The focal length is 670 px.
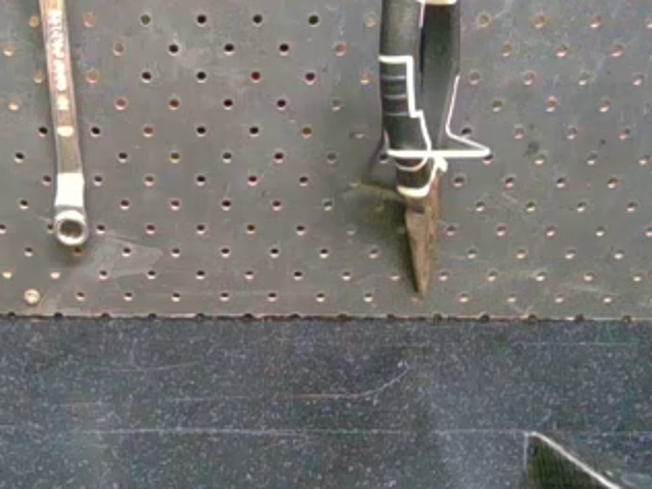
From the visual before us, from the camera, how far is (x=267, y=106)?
0.323m

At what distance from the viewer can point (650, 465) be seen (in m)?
0.317

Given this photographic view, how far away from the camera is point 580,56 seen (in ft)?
1.125

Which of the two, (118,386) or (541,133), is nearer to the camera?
(118,386)

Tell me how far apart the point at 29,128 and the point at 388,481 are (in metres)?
0.229

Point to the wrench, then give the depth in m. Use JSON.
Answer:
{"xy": [58, 56], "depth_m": 0.288}

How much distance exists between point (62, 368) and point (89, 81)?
0.142 meters

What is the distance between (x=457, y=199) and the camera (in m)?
0.363

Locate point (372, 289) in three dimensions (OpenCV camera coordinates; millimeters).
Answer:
(23, 24, 374)

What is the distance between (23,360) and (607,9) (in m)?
0.324

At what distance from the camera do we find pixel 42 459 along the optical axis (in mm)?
269

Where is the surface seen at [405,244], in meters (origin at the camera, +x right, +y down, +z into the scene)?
(0.039, 0.000, 0.367)

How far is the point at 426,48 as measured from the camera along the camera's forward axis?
0.308 m

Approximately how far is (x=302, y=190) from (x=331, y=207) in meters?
0.018

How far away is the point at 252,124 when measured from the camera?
12.82 inches

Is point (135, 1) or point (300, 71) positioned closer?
point (135, 1)

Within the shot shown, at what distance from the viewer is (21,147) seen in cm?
30.8

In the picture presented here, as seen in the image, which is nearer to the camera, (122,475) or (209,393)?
(122,475)
